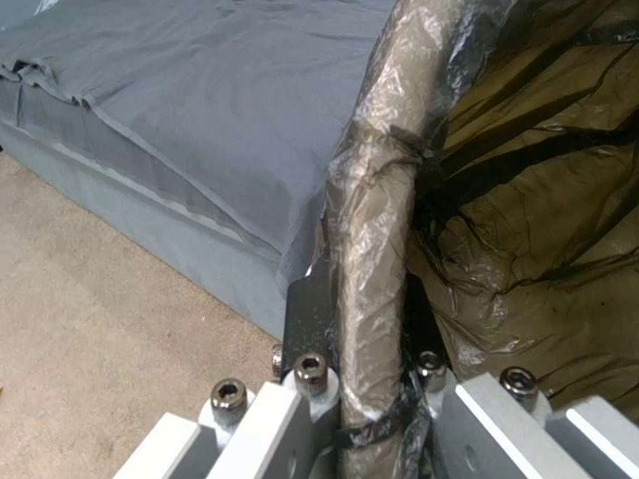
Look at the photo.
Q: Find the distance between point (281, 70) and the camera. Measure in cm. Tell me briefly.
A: Measured from the camera, point (281, 70) is 56.9 cm away.
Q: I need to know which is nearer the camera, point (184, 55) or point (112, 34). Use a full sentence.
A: In the comparison between point (184, 55) and point (112, 34), the closer to the camera is point (184, 55).
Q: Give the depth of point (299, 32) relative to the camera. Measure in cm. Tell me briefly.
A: The range from the camera to point (299, 32) is 64.4 cm.
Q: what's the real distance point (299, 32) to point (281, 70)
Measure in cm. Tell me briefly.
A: The 3D distance between point (299, 32) and point (281, 70) comes to 10.1 cm.
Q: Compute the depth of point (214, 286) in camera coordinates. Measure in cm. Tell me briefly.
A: The depth of point (214, 286) is 70.3 cm.
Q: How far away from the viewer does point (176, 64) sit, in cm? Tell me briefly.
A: By my estimate, point (176, 64) is 64.9 cm from the camera.
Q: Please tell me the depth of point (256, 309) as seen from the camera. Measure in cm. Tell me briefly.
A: Measured from the camera, point (256, 309) is 64.0 cm away.
